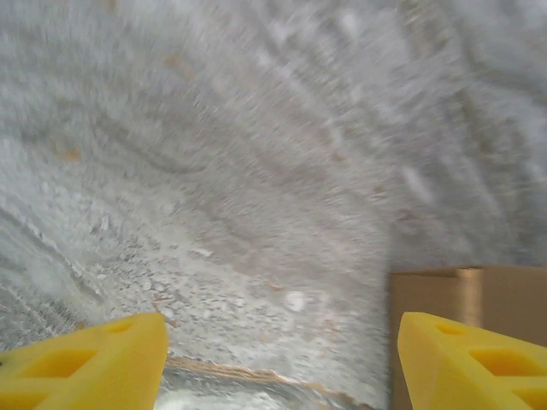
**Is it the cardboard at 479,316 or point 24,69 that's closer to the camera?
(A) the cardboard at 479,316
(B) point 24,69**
(B) point 24,69

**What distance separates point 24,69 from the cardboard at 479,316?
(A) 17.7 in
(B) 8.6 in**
(B) 8.6 in

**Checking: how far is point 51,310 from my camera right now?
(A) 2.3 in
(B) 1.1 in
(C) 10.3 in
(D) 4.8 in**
(D) 4.8 in

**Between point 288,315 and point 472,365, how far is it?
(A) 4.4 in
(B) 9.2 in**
(A) 4.4 in

